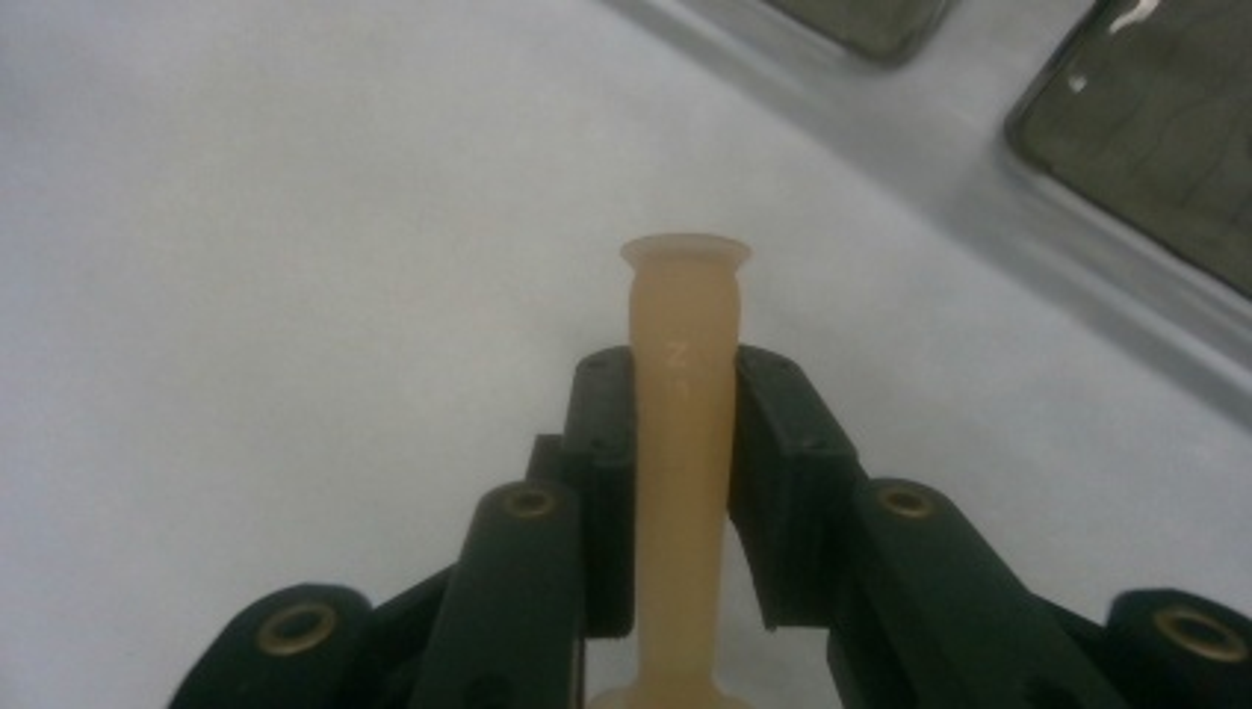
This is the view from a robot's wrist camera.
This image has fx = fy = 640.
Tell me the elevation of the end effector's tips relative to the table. The tips are 0.029 m up.
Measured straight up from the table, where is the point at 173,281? It's 0.000 m up.
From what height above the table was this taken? The camera is at 0.140 m.
